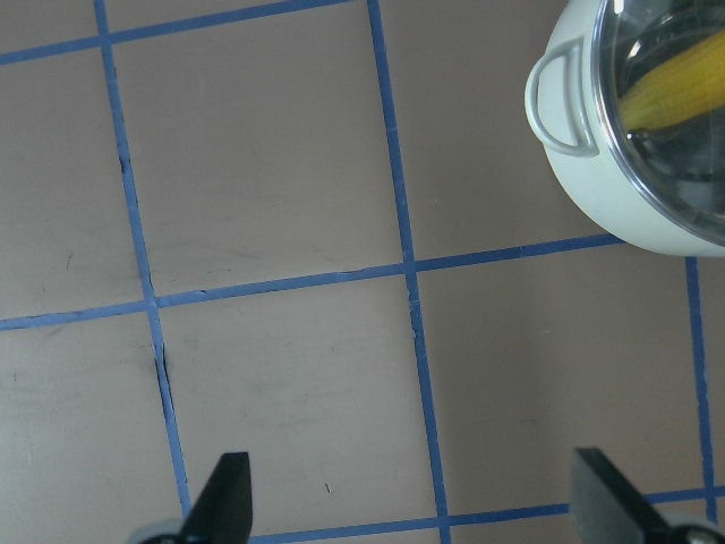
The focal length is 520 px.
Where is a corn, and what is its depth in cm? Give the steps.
Location: (683, 90)
Opposite edges: (666, 62), (693, 117)
Size in the image = sqrt((693 - 666)**2 + (117 - 62)**2) = 61 px
Physical size ~ 4.3 cm
Depth = focal length * physical size / size in the image = 520 * 4.3 / 61 = 36.7 cm
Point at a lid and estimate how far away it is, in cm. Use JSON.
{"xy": [658, 50], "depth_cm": 38.1}
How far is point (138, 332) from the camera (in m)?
0.48
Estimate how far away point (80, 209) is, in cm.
47.5
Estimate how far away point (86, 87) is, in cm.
46.5
